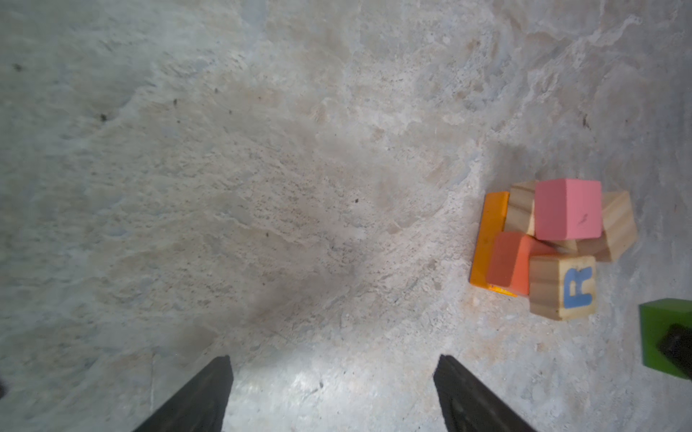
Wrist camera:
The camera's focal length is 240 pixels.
Input: To centre the red-orange block located at (515,246) in view, should the wrist camera pan right or left?
Output: Right.
Input: In a left-to-right scan of the image, is the pink wooden cube located at (568,198) met before or after the midpoint?
Output: After.
Input: Is the gripper's left side, from the camera's view, the side facing the red-orange block located at (515,246)?
Output: No.
